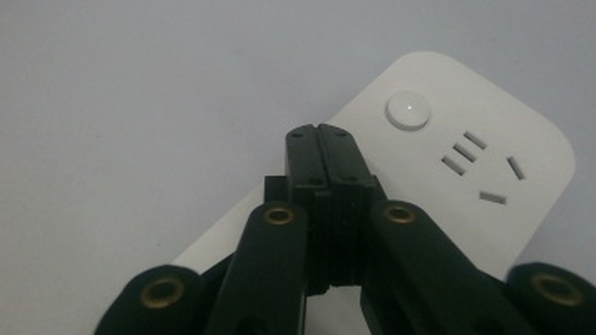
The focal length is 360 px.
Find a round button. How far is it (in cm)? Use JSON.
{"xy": [407, 109], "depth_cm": 12.2}
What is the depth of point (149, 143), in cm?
15.1
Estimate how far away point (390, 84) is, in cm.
12.9
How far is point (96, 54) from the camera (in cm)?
17.5
